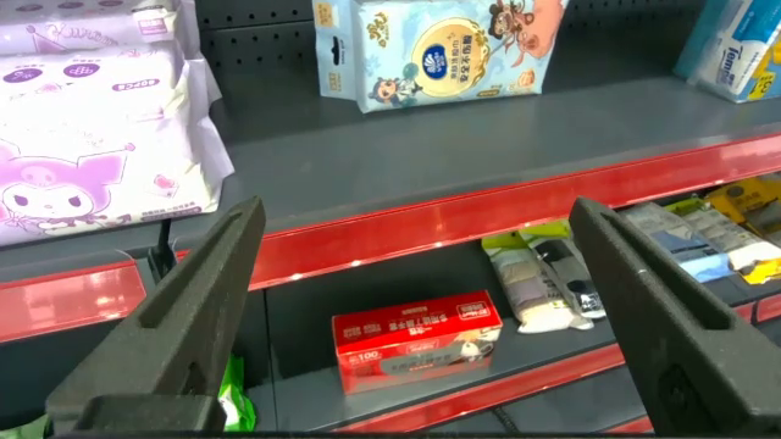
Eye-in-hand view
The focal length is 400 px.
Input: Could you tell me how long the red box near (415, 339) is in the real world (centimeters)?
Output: 23.8
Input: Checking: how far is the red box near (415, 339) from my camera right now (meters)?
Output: 0.551
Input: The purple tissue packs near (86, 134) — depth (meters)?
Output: 0.242
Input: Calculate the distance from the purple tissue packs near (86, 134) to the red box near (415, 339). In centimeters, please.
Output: 43.7
